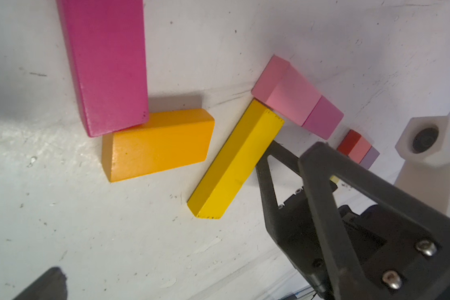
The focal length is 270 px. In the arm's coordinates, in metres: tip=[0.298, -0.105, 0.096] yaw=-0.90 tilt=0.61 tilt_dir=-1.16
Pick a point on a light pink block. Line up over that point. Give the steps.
Light pink block: at (284, 90)
Where the gripper would land: (131, 167)
Offset right in the image ≈ 0.110 m
Offset up in the image ≈ 0.010 m
Image right, in the arm's axes = (cos(yaw), sin(yaw)) = (cos(-0.90), sin(-0.90)) = (0.622, -0.783)
Image up, in the arm's axes = (-sin(yaw), cos(yaw)) = (0.783, 0.622)
Move = offset right · image right + offset up · image up = 0.110 · (0.622, -0.783) + 0.010 · (0.783, 0.622) = (0.076, -0.080) m
Goal = tip + move = (0.298, -0.105) + (0.076, -0.080) = (0.374, -0.185) m
Length of the move = √(0.076² + (-0.080)²) = 0.110 m
Lined up before the move (within 0.02 m)? 0.110 ≥ 0.02, so no
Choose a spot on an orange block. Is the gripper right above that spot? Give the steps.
Orange block: at (159, 143)
Where the gripper would land: (131, 167)
Offset right in the image ≈ 0.017 m
Offset up in the image ≈ 0.008 m
Image right, in the arm's axes = (cos(yaw), sin(yaw)) = (cos(-0.90), sin(-0.90)) = (0.622, -0.783)
Image up, in the arm's axes = (-sin(yaw), cos(yaw)) = (0.783, 0.622)
Move = offset right · image right + offset up · image up = 0.017 · (0.622, -0.783) + 0.008 · (0.783, 0.622) = (0.017, -0.008) m
Goal = tip + move = (0.298, -0.105) + (0.017, -0.008) = (0.315, -0.113) m
Length of the move = √(0.017² + (-0.008)²) = 0.019 m
Lined up (within 0.02 m)? 0.019 < 0.02, so yes
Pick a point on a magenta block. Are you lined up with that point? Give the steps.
Magenta block: at (104, 50)
Where the gripper would land: (131, 167)
Offset right in the image ≈ -0.001 m
Offset up in the image ≈ 0.060 m
Image right, in the arm's axes = (cos(yaw), sin(yaw)) = (cos(-0.90), sin(-0.90)) = (0.622, -0.783)
Image up, in the arm's axes = (-sin(yaw), cos(yaw)) = (0.783, 0.622)
Move = offset right · image right + offset up · image up = -0.001 · (0.622, -0.783) + 0.060 · (0.783, 0.622) = (0.046, 0.038) m
Goal = tip + move = (0.298, -0.105) + (0.046, 0.038) = (0.344, -0.067) m
Length of the move = √(0.046² + 0.038²) = 0.060 m
Lined up (within 0.02 m)? 0.060 ≥ 0.02, so no
